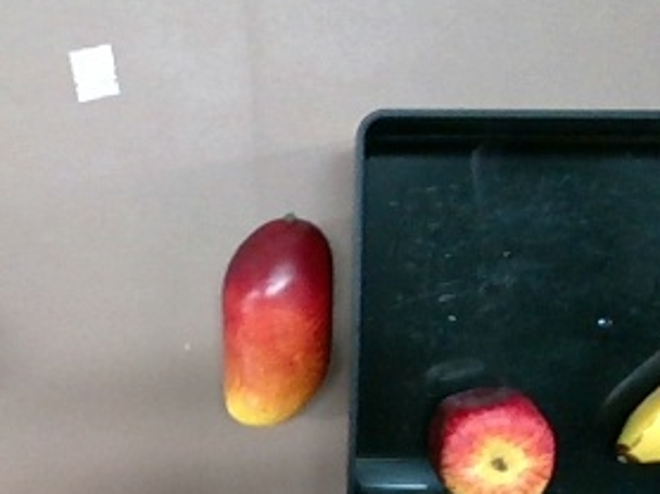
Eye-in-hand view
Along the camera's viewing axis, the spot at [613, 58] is 22.0 inches out.
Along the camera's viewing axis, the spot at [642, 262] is 22.6 inches out.
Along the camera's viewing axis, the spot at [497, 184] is 22.1 inches out.
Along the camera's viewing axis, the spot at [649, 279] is 22.6 inches out.
